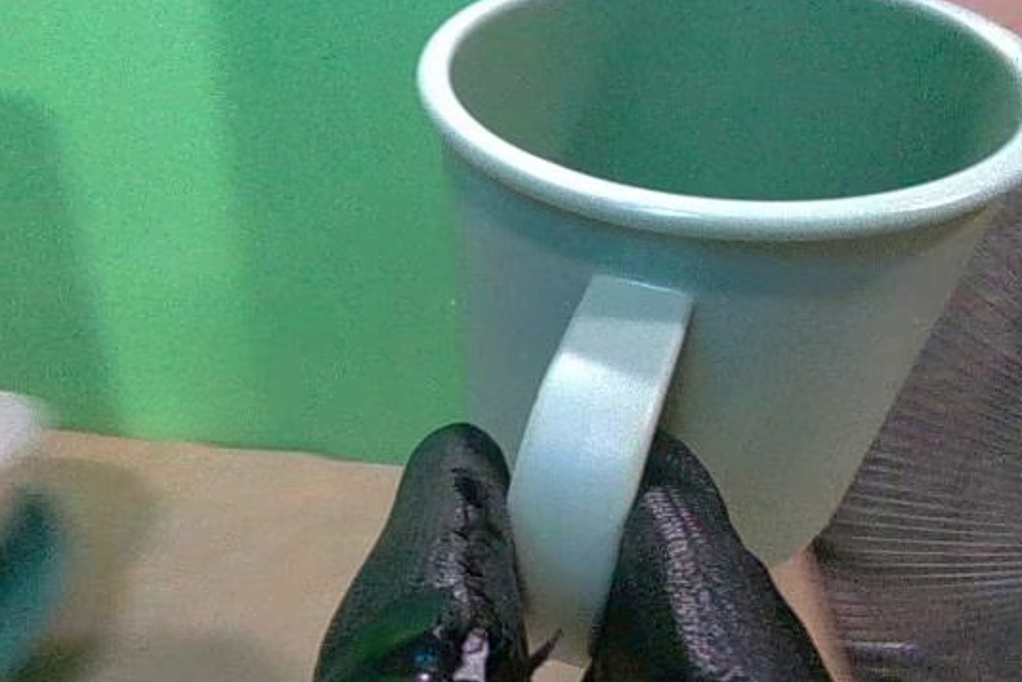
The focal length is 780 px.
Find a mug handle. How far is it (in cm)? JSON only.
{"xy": [596, 407], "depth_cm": 7.3}
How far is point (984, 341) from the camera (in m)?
0.412
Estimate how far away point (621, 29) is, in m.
0.137
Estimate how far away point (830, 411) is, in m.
0.100
